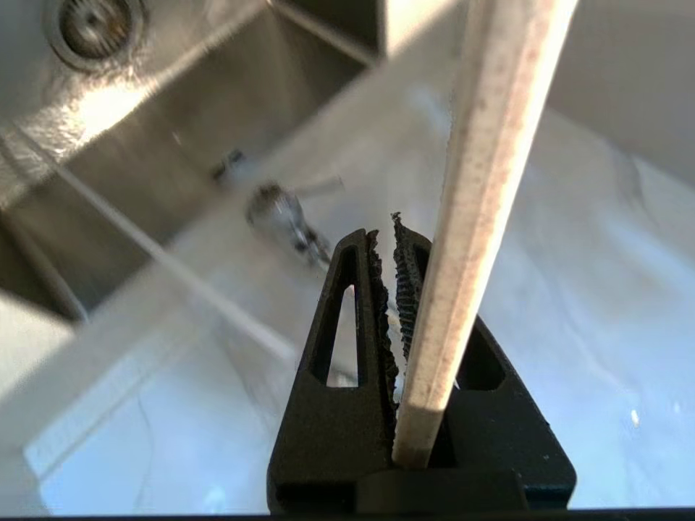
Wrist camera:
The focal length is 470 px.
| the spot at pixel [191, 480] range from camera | 53.7 centimeters |
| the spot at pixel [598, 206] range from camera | 70.2 centimeters |
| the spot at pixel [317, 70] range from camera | 64.3 centimeters |
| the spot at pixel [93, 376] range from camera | 56.9 centimeters |
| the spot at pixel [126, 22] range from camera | 55.6 centimeters |
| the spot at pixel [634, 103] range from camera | 65.5 centimeters |
